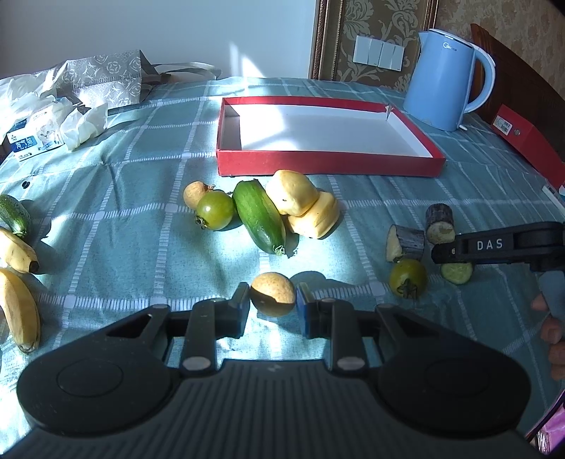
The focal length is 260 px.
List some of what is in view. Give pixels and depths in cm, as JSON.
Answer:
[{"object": "empty red tray", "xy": [328, 162], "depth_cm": 29.2}, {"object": "small brown fruit", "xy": [273, 293], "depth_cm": 14.1}]

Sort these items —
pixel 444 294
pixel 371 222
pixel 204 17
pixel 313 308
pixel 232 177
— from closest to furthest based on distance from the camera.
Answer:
pixel 313 308
pixel 444 294
pixel 371 222
pixel 232 177
pixel 204 17

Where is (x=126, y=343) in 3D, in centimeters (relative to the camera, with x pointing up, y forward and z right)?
(-3.5, 6.3, -4.3)

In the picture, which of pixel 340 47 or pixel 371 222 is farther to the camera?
pixel 340 47

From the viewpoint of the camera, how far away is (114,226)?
232 mm

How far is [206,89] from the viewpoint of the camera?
0.507 meters

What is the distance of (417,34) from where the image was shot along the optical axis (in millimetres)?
578

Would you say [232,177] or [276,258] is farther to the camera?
[232,177]

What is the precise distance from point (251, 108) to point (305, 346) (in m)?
0.373

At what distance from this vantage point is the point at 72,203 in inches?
9.86

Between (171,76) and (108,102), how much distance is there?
249mm

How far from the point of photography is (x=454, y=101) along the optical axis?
442 mm

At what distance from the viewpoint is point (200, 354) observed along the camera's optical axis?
0.212 feet

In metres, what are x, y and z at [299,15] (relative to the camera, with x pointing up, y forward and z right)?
(0.604, 0.583, 0.076)

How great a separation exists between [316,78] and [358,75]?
0.143 meters

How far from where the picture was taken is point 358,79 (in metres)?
0.689

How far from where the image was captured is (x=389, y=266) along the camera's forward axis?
22.2cm

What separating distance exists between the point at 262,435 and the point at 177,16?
85.4cm
